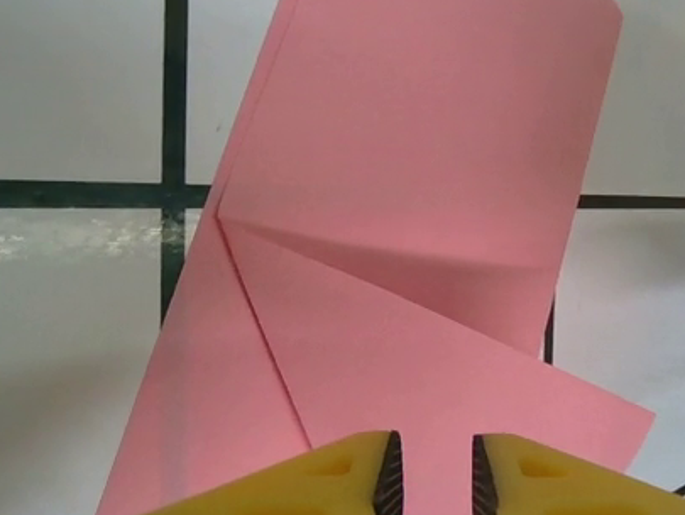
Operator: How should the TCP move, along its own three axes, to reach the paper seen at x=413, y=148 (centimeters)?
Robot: 0.5 centimetres left, 2.3 centimetres up, 6.5 centimetres forward
